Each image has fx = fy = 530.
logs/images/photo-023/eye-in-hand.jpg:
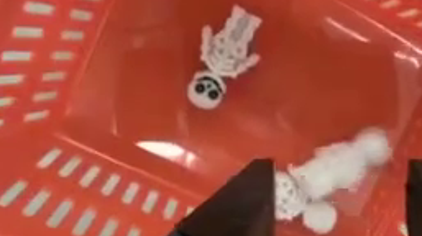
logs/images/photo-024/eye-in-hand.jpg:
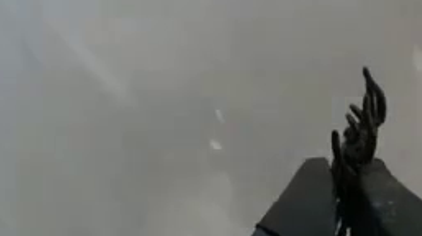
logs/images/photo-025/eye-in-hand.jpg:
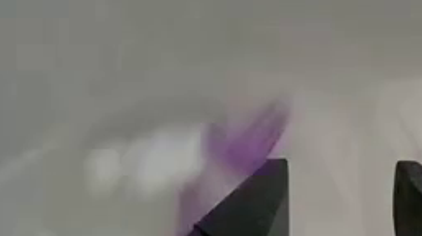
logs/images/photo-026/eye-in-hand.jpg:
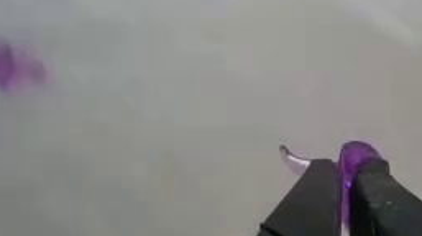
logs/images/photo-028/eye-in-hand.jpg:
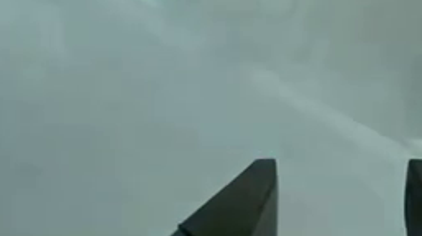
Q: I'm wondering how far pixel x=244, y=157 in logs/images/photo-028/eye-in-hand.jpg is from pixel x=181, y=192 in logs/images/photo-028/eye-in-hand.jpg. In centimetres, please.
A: 3.8
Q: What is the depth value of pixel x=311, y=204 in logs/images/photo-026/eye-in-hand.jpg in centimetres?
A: 8.3
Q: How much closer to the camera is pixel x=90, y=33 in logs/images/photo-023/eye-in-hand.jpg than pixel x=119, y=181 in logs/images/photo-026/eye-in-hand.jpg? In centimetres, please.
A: 8.1
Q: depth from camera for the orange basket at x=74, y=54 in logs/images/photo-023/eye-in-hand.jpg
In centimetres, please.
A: 17.6
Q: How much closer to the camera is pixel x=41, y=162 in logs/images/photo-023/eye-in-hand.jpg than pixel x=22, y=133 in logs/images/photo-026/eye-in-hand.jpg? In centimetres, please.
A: 11.0
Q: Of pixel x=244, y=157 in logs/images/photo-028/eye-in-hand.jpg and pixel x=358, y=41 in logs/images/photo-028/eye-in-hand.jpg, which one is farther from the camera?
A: pixel x=244, y=157 in logs/images/photo-028/eye-in-hand.jpg
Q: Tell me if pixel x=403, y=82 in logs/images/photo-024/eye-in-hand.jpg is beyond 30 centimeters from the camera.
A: No.
